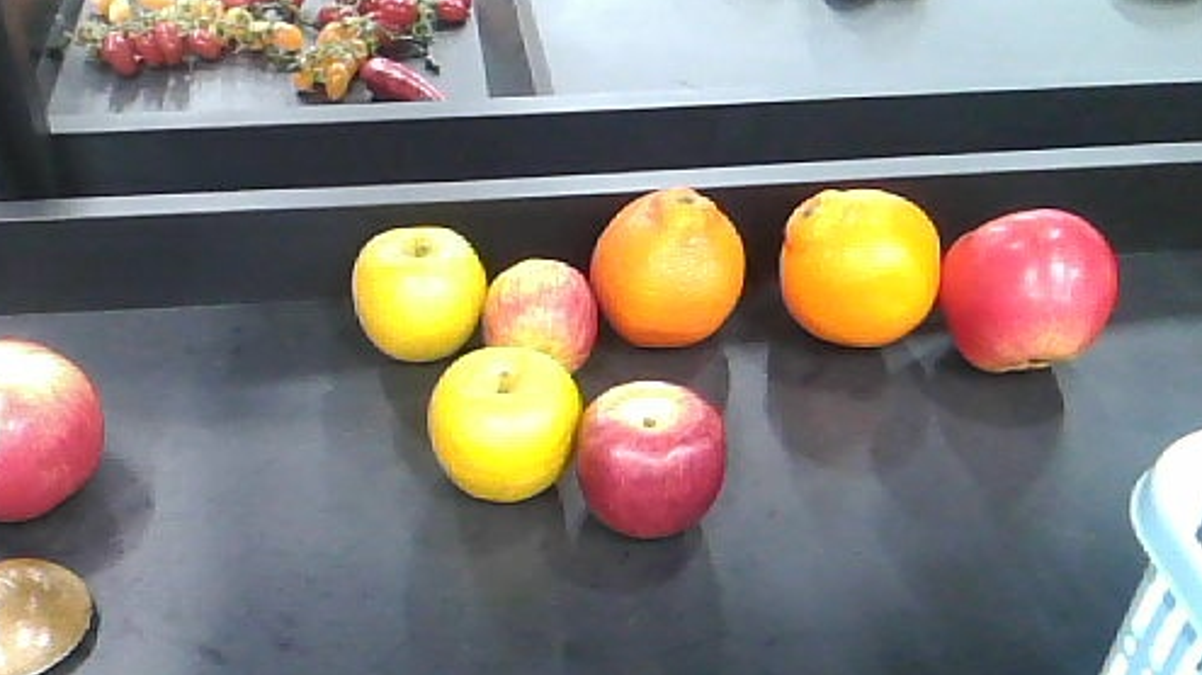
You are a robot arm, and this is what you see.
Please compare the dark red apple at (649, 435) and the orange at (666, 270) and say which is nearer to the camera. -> the dark red apple
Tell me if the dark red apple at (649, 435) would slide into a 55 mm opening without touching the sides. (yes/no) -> no
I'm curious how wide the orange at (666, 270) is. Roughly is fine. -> 90 mm
